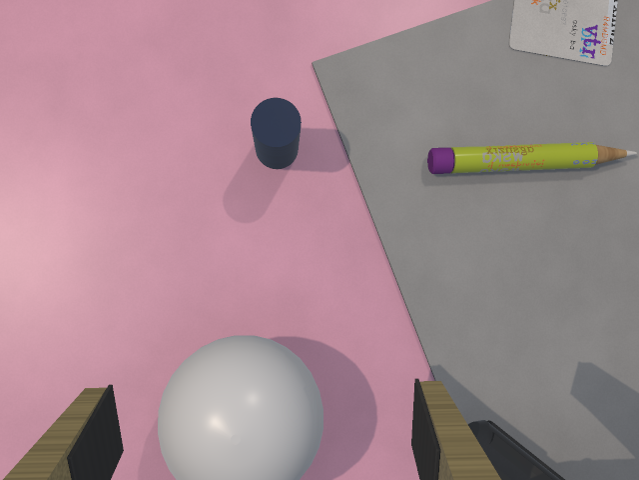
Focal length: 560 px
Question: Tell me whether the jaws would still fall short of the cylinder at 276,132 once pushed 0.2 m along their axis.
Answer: no

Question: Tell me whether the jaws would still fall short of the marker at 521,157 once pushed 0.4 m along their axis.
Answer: no

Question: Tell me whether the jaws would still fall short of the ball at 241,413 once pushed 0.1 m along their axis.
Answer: no

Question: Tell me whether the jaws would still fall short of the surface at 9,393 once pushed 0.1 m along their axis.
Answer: yes

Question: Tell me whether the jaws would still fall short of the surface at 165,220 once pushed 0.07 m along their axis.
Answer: yes

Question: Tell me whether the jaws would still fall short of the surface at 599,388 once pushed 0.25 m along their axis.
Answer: no

